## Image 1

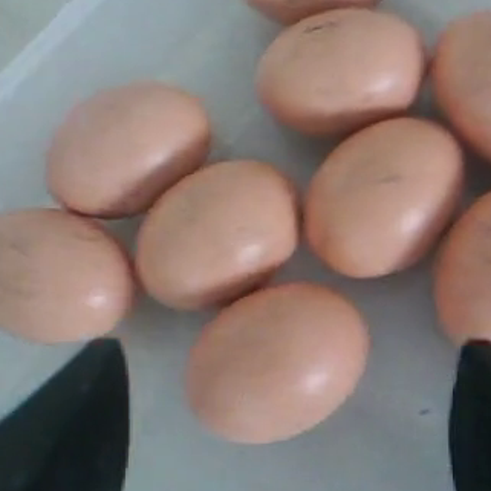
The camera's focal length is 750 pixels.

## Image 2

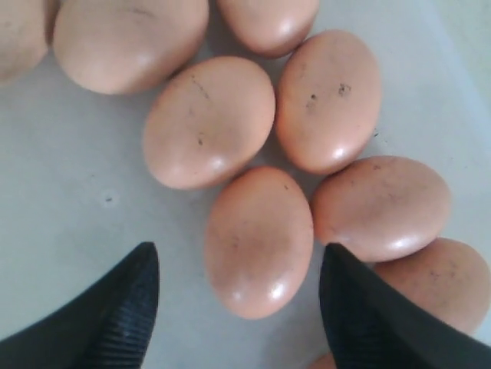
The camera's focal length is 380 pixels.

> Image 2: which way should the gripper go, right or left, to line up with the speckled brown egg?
right
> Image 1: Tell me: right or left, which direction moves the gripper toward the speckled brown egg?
left
